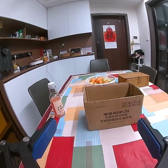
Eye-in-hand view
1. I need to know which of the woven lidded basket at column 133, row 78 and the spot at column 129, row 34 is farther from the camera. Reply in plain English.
In terms of distance to the camera, between the woven lidded basket at column 133, row 78 and the spot at column 129, row 34 the larger belongs to the spot at column 129, row 34.
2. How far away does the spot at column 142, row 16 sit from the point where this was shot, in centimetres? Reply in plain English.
The spot at column 142, row 16 sits 164.0 centimetres from the camera.
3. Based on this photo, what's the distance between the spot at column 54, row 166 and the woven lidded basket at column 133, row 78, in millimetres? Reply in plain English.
Between the spot at column 54, row 166 and the woven lidded basket at column 133, row 78, the distance is 744 millimetres.
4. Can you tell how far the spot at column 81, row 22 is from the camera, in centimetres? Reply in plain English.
From the lens, the spot at column 81, row 22 is about 185.4 centimetres away.
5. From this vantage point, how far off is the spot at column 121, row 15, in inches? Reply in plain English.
The distance from the camera to the spot at column 121, row 15 is 77.3 inches.
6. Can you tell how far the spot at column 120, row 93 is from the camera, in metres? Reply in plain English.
The depth of the spot at column 120, row 93 is 0.471 metres.
